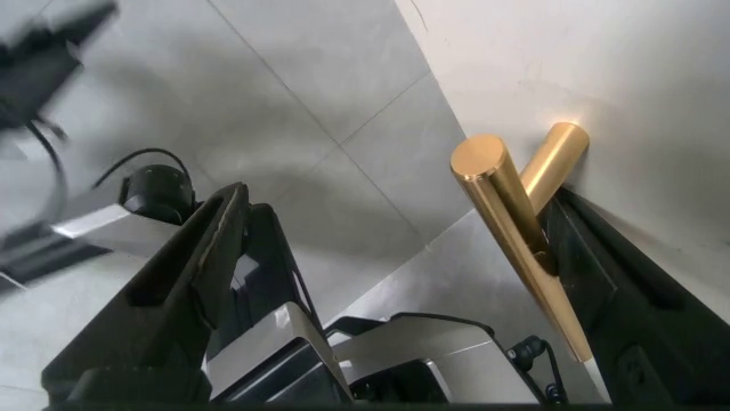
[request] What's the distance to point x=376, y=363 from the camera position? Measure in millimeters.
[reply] 745 mm.
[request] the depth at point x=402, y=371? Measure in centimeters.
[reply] 72.4 cm.
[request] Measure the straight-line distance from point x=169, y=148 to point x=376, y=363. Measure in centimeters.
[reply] 59.5 cm.
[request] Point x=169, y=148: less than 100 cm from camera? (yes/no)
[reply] Yes.
